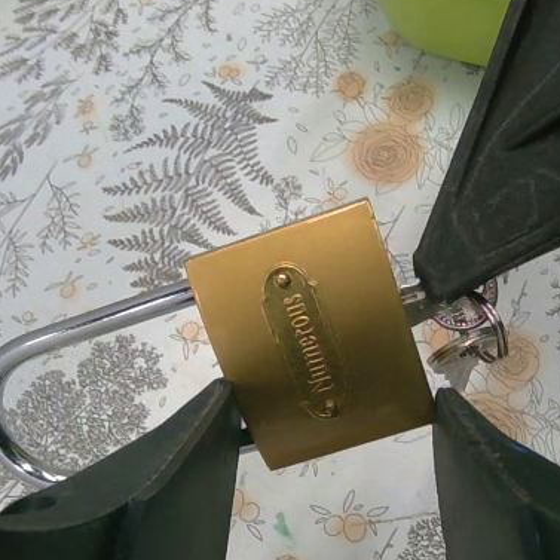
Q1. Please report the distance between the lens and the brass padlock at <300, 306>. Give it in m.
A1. I'd say 0.132 m.

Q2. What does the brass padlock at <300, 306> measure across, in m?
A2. It's about 0.044 m across.

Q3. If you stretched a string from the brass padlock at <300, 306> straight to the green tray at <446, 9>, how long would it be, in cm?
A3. It comes to 24.7 cm.

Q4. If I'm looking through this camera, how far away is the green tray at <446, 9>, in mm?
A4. Close to 306 mm.

